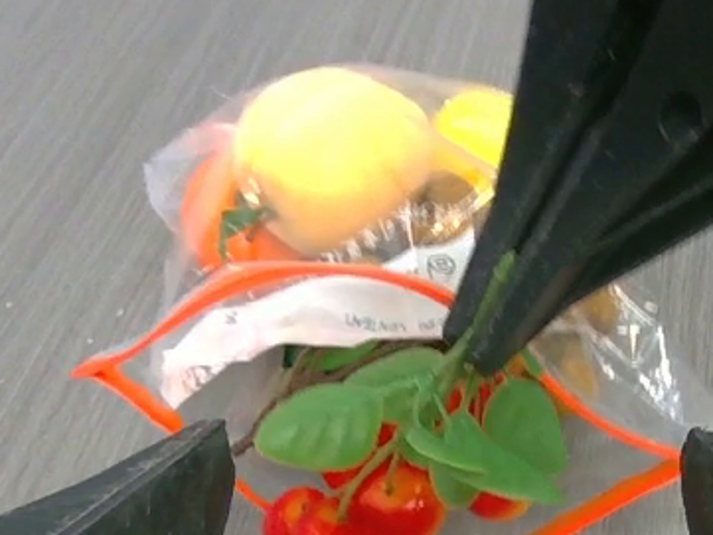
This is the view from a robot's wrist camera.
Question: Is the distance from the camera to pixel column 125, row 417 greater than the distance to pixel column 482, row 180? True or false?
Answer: true

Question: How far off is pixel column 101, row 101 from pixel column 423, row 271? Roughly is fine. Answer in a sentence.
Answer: A straight line from pixel column 423, row 271 to pixel column 101, row 101 would be 353 millimeters long.

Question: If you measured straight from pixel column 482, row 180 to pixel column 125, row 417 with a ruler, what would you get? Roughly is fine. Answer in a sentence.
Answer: As the crow flies, pixel column 482, row 180 to pixel column 125, row 417 is 209 millimeters.

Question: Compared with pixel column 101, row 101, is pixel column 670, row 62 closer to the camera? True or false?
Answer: true

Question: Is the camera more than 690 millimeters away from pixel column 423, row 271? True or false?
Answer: false

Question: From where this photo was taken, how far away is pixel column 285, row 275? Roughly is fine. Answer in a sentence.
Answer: The photo places pixel column 285, row 275 at a depth of 265 millimeters.

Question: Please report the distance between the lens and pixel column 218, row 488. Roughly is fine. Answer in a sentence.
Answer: Pixel column 218, row 488 appears at a camera distance of 142 millimeters.

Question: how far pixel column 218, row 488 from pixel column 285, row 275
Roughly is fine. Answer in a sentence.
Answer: Going straight from pixel column 218, row 488 to pixel column 285, row 275 covers 128 millimeters.

